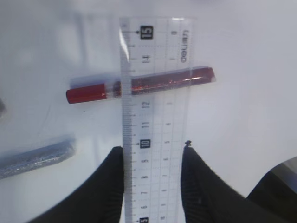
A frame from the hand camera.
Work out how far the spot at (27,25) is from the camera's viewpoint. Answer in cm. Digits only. 18.7
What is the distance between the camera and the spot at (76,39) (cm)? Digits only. 19.2
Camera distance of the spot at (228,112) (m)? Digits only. 0.216
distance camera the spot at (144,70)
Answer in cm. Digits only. 9.9
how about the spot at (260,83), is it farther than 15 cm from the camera yes
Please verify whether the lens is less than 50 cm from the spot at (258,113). yes
